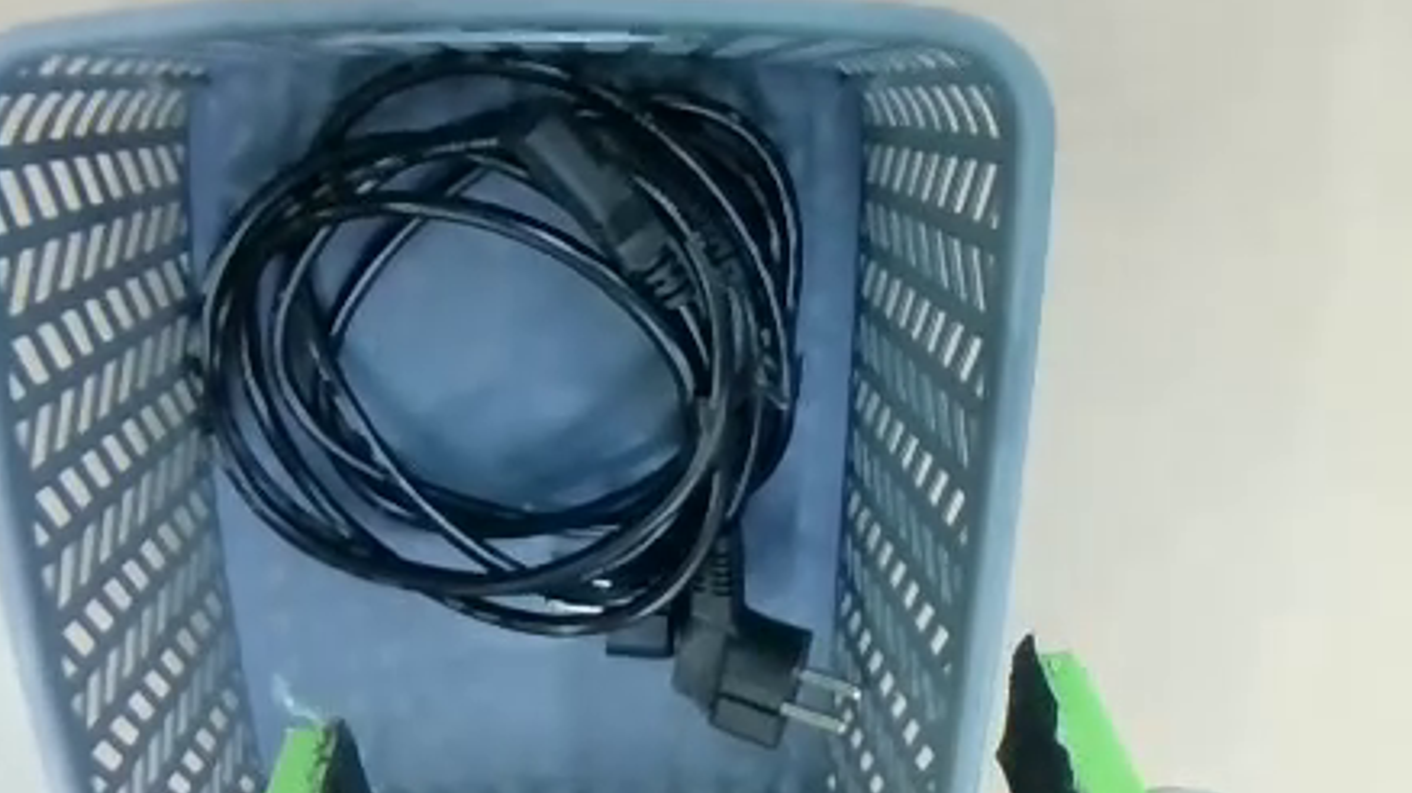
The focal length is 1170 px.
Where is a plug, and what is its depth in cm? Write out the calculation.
Location: (746, 675)
Edge pixels: (698, 700), (791, 627)
Size in pixels = √((791 − 698)² + (700 − 627)²) = 118 px
Actual size ≈ 3.7 cm
Distance = focal length × actual size ÷ size in pixels = 1170 × 3.7 ÷ 118 = 36.7 cm
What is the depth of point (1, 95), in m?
0.20
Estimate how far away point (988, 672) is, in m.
0.26
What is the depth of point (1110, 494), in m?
0.38
